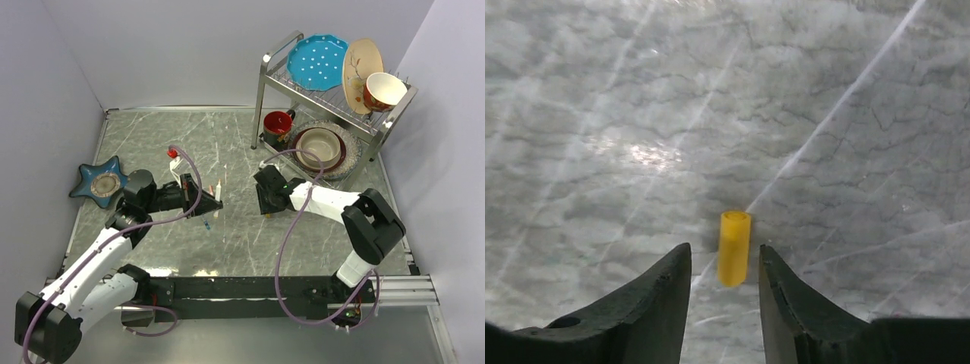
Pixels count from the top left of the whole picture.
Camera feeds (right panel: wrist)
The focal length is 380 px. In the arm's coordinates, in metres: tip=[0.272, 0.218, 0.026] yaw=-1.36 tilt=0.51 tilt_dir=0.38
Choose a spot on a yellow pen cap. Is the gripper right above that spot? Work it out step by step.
Yellow pen cap: at (734, 249)
Where the gripper would land: (726, 243)
Gap right in the picture ≈ 0.004 m
Gap up in the picture ≈ -0.002 m
Picture right, in the arm's axes = (cos(yaw), sin(yaw)) = (cos(-1.36), sin(-1.36)) = (0.209, -0.978)
Picture up, in the arm's axes = (-sin(yaw), cos(yaw)) = (0.978, 0.209)
Move = gap right × picture right + gap up × picture up = 0.004 × (0.209, -0.978) + (-0.002) × (0.978, 0.209) = (-0.001, -0.004) m
Target = tip + move = (0.272, 0.218) + (-0.001, -0.004) = (0.271, 0.214) m
Length of the move = √((-0.001)² + (-0.004)²) = 0.004 m
Lined up (within 0.02 m)? 0.004 < 0.02, so yes
